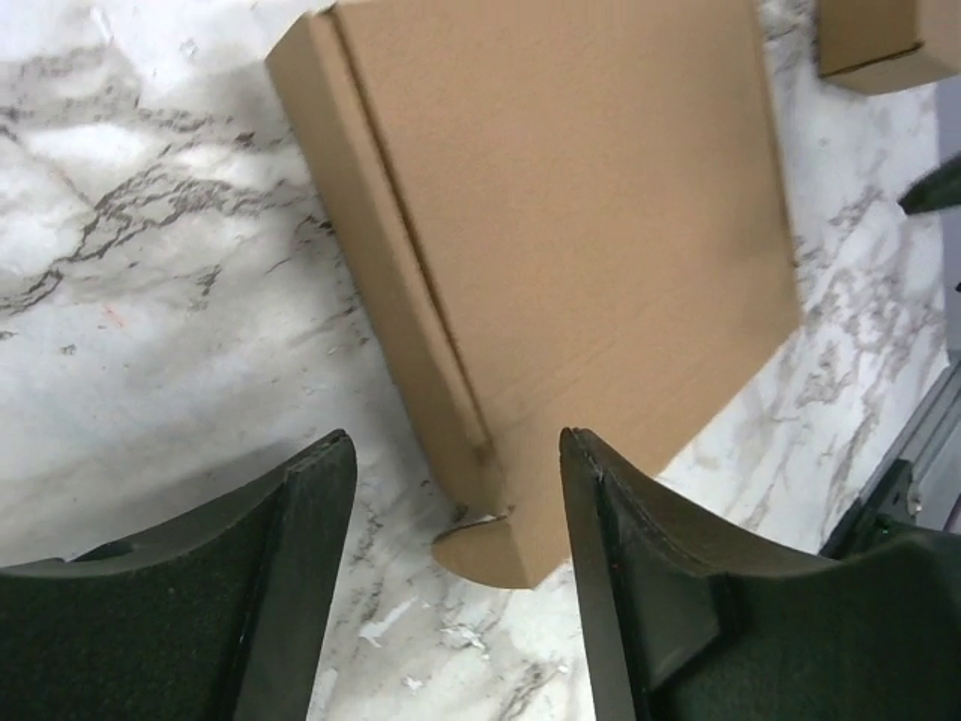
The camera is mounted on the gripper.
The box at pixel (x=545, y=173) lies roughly 8 centimetres from the fingertips.
